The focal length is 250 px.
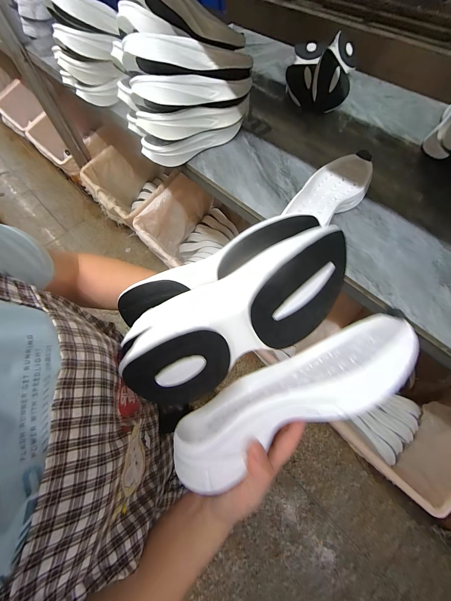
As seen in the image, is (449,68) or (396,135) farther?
(449,68)

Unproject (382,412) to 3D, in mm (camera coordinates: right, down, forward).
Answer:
(602, 427, 956)

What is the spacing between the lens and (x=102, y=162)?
1.324 meters

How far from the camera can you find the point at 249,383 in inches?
12.08

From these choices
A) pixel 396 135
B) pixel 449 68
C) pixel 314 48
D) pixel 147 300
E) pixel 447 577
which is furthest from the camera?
pixel 449 68

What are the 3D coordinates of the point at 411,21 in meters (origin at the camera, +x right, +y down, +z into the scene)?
(0.924, -1.383, 1.238)

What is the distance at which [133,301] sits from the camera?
0.312 metres

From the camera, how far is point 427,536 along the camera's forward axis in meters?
0.972

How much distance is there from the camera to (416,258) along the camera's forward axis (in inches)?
17.93

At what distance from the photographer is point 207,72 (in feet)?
1.616

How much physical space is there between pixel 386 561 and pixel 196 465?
1242mm

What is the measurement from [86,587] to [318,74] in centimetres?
99.9

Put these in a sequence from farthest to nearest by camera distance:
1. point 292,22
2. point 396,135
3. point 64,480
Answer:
point 292,22 → point 396,135 → point 64,480

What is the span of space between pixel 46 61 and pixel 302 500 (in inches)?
75.61

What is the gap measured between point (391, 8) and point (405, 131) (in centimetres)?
132.7

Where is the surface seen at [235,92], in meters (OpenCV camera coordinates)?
(0.022, -0.449, 0.538)

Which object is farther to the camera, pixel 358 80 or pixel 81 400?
pixel 358 80

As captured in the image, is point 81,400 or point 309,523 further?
point 309,523

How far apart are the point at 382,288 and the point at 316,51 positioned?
28.66 inches

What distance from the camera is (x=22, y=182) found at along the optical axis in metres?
1.993

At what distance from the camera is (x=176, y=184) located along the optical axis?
1.129 m

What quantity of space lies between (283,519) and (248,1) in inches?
99.86

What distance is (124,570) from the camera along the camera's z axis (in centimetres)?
21.1
